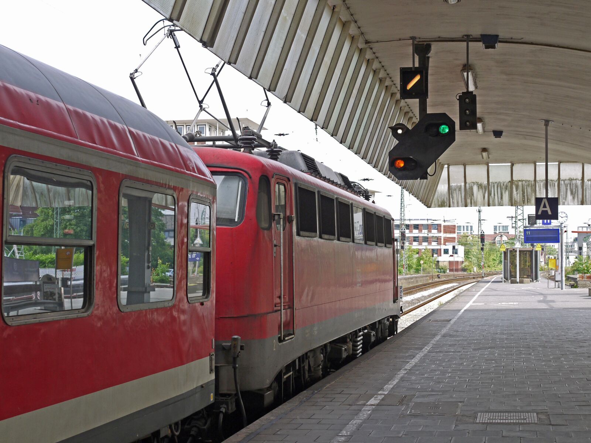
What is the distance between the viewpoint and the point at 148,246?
5602mm

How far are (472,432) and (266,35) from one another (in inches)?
247

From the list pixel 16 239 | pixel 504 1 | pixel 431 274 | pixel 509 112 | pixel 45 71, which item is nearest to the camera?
pixel 16 239

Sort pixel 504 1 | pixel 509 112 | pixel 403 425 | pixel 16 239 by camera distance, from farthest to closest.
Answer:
1. pixel 509 112
2. pixel 504 1
3. pixel 403 425
4. pixel 16 239

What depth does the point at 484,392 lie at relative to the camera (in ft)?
29.8

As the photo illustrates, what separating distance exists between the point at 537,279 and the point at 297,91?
48.3 m

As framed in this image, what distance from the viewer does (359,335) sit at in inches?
541

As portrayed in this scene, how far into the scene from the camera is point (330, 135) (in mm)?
15812

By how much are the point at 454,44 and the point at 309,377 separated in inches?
257

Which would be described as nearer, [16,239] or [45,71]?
[16,239]

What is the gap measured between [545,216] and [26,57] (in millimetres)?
21246

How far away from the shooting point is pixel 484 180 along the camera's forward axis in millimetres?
32094

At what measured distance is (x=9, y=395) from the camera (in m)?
3.90

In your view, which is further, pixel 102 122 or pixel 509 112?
pixel 509 112

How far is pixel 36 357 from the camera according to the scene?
414 cm

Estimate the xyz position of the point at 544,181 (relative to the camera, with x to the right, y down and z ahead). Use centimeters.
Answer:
(1073, -174, 3134)

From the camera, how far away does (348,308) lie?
12.3 m

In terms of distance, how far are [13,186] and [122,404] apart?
1863mm

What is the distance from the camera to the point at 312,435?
22.5ft

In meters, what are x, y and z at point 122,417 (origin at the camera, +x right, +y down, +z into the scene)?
(-1.23, 1.39, 5.13)

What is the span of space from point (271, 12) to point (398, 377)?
552 cm

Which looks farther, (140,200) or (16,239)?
(140,200)

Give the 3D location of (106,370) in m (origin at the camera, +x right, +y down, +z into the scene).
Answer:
(-1.28, 1.01, 4.91)
